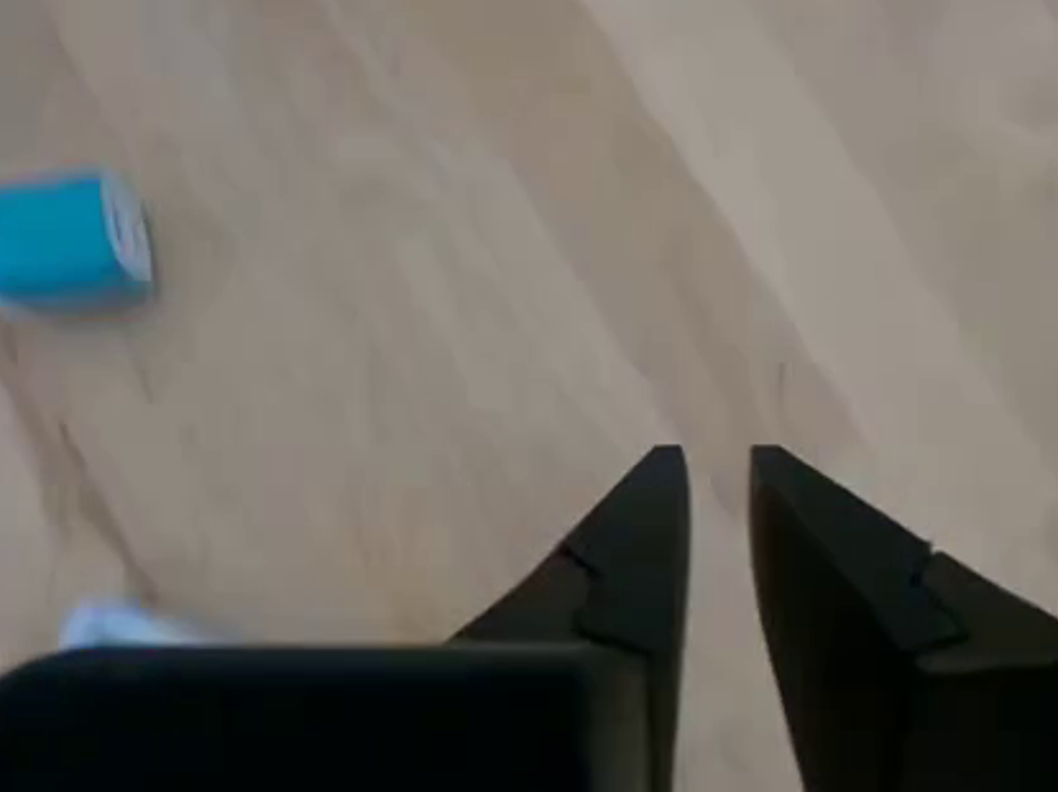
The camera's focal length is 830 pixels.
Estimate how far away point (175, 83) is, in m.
0.238
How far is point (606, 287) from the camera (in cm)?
24.4
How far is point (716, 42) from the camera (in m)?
0.264
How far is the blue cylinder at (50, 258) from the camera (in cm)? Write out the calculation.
Real span: about 3.3 cm
Endpoints: (42, 181), (56, 310)
Span in pixels = sqrt((56 - 42)^2 + (310 - 181)^2) = 130 px
Depth = focal length * real span / span in pixels = 830 * 3.3 / 130 = 21.1 cm
